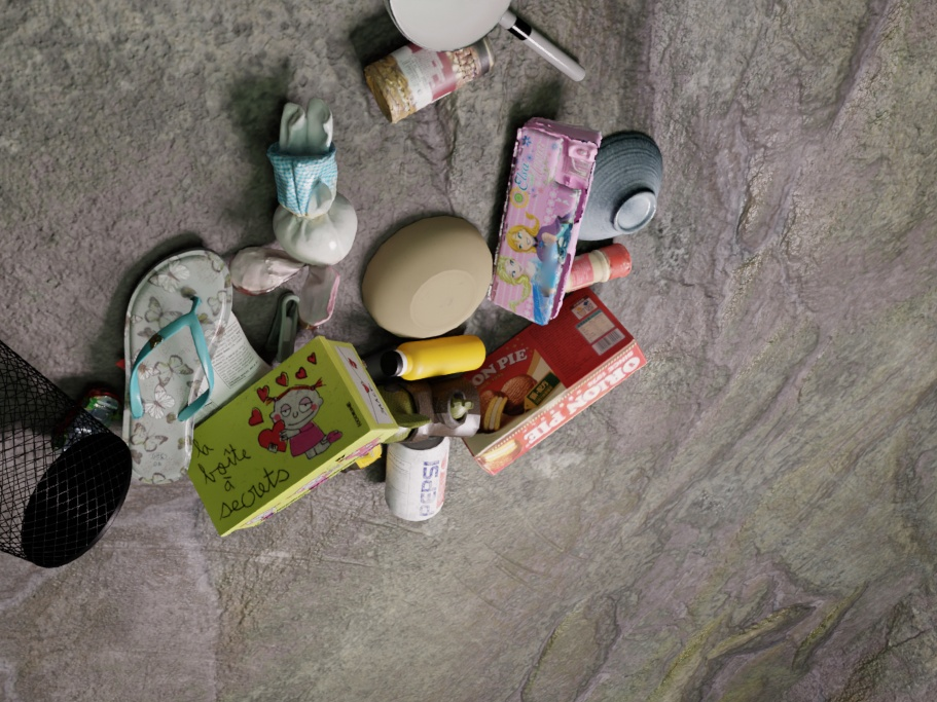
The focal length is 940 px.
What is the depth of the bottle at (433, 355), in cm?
108.6
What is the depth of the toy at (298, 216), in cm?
89.1
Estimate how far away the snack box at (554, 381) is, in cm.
116.0
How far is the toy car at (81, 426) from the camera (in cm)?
98.5
